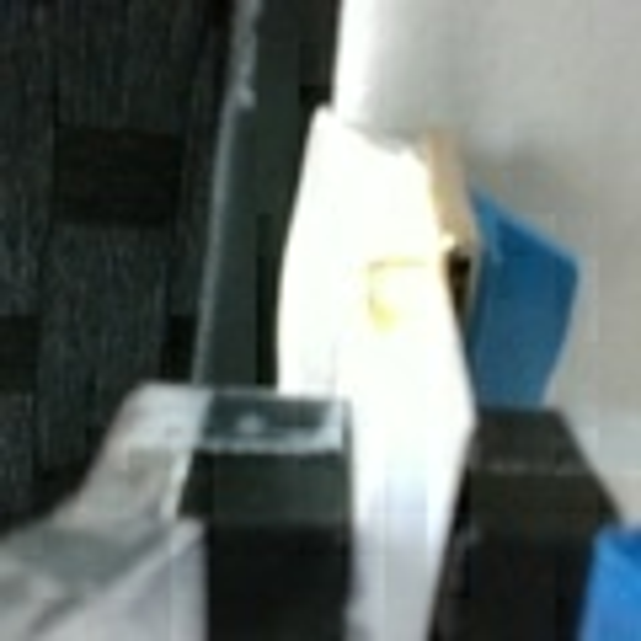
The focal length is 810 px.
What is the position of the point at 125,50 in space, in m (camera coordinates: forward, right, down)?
(0.226, -0.061, -0.081)

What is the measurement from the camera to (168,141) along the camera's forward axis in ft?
0.779

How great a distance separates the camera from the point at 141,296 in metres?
0.256

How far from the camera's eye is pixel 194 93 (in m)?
0.236

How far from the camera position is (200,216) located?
249 millimetres

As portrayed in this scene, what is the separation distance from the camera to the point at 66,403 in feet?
0.871

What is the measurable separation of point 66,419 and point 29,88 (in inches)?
4.14

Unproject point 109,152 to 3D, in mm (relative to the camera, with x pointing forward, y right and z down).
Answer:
(234, -68, -56)

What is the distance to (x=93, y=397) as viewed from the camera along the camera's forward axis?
26.7 centimetres

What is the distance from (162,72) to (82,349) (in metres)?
0.089

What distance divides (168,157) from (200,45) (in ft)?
0.107

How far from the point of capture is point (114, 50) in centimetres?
22.5

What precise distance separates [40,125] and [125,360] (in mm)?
77

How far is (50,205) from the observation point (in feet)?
0.772

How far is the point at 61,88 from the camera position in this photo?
0.223m

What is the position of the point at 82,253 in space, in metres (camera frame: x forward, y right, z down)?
(0.244, -0.079, -0.028)

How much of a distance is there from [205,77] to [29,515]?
0.519ft

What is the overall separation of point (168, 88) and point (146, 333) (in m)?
0.077
